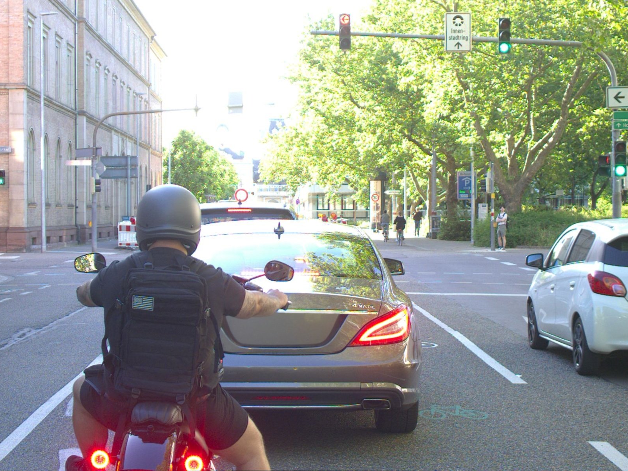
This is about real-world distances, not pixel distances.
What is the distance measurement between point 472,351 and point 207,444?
9.84 m

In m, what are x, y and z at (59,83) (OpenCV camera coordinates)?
(-10.22, -6.08, 53.73)

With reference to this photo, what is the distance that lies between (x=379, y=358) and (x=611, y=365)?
437 cm

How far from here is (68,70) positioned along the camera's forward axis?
5581cm

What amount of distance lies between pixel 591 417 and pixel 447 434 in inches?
57.9

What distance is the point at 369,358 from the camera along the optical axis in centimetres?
806

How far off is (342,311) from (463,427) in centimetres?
189

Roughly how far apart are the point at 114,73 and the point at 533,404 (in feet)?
192

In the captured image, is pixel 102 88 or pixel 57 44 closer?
pixel 57 44

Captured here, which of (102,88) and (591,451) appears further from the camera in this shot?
(102,88)

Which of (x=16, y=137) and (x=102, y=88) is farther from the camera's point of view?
(x=102, y=88)

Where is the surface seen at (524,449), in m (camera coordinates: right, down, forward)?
(1.37, 1.38, 8.77)

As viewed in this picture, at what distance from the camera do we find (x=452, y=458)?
8.41 metres

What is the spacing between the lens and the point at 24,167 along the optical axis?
4819 cm

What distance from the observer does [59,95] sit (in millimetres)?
52171

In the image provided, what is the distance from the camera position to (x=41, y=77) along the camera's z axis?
5040cm

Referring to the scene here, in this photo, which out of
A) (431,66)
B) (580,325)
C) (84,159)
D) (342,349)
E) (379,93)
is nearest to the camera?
(342,349)

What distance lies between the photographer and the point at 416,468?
8.05m

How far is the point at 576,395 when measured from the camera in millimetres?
11271

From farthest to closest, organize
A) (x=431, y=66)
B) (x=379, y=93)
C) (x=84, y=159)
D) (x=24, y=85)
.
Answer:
(x=379, y=93)
(x=431, y=66)
(x=84, y=159)
(x=24, y=85)

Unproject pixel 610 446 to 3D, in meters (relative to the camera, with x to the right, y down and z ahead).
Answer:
(1.94, 1.37, 8.84)

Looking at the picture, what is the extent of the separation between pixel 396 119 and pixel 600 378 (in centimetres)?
6163

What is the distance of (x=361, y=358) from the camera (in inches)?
321
